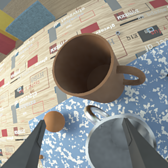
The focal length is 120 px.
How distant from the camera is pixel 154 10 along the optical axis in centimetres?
22.5

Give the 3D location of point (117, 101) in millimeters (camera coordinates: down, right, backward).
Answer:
(33, 63, -224)

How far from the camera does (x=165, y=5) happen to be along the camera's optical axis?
213 mm

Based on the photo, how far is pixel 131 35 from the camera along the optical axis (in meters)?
0.239

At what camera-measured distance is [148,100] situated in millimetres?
199

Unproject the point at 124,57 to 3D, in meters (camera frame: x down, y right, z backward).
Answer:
(-0.055, 0.083, -0.237)

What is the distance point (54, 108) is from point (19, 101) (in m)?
0.150

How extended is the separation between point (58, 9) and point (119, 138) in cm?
197.9

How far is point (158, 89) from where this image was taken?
0.640 feet

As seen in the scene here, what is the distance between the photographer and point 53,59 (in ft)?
1.043

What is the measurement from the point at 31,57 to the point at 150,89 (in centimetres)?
34.7

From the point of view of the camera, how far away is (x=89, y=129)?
0.234 metres

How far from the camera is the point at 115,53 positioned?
246 millimetres

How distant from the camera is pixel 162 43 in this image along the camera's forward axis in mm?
206

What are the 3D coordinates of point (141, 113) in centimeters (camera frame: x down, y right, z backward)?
(5.4, 10.5, -20.0)
